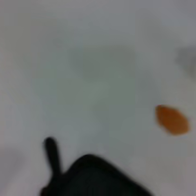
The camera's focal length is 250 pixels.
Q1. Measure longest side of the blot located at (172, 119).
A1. Somewhere around 5.8 centimetres.

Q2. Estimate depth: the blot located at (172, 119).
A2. It's roughly 37.3 centimetres from the lens.

